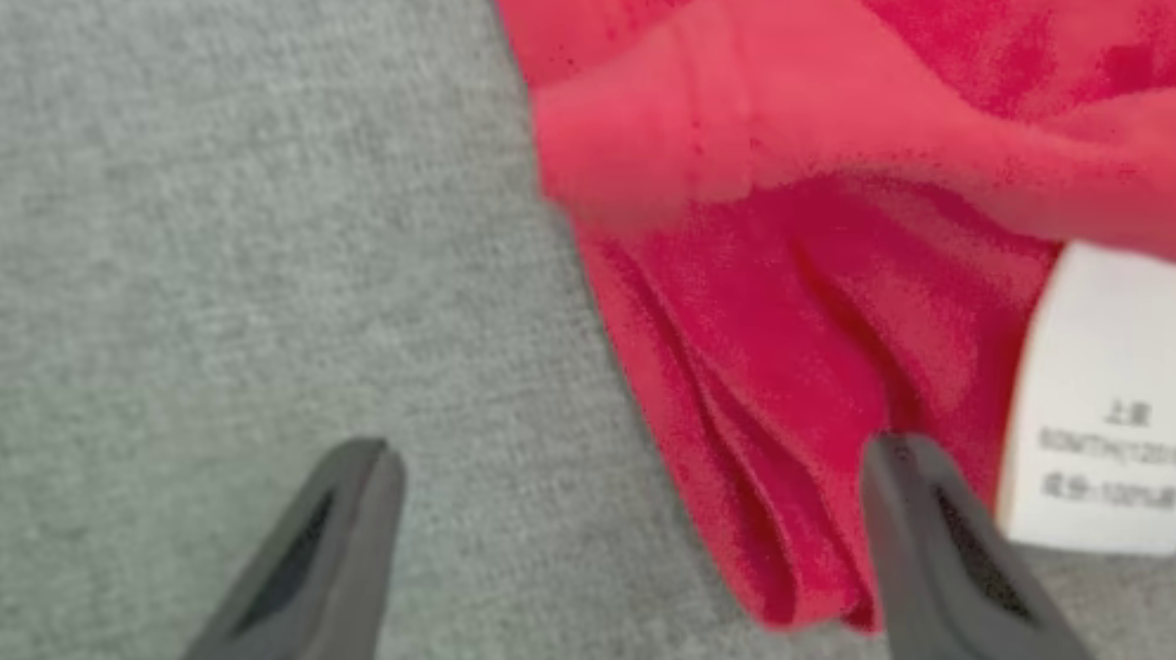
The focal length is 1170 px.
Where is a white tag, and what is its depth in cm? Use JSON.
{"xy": [1134, 332], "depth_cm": 11.7}
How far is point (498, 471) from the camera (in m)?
0.128
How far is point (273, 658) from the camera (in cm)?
7.5
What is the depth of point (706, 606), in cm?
12.9
